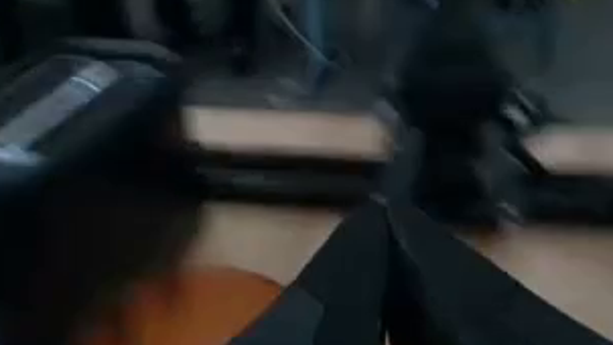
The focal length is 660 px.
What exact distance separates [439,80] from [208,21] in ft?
9.27

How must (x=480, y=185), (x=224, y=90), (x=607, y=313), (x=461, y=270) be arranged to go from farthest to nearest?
1. (x=224, y=90)
2. (x=480, y=185)
3. (x=607, y=313)
4. (x=461, y=270)

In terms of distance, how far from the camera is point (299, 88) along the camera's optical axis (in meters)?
2.77

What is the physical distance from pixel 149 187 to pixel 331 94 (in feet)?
7.68

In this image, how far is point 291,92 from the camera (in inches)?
108.19

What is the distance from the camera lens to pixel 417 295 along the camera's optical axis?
0.08 m

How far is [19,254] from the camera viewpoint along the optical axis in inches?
14.95

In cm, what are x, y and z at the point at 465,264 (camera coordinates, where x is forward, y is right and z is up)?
(8.1, 2.0, -1.1)

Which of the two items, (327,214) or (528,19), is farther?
(528,19)

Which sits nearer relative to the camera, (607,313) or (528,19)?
(607,313)

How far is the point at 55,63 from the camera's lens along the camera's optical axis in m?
0.52

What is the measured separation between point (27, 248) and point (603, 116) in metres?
2.47

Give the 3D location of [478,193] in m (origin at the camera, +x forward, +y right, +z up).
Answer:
(0.554, 0.146, -0.018)

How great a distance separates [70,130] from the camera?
0.41 m

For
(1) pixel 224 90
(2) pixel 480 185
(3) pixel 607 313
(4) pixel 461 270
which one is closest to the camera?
(4) pixel 461 270

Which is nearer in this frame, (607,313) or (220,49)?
(607,313)

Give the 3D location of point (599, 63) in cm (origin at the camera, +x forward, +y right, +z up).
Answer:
(289.6, 133.3, 49.2)

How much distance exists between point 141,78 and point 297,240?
0.614ft

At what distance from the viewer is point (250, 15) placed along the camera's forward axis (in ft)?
10.21

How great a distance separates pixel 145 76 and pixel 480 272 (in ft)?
1.44

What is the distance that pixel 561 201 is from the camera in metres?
0.55

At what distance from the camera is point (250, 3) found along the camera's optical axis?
3078mm

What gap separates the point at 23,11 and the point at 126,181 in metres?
2.57
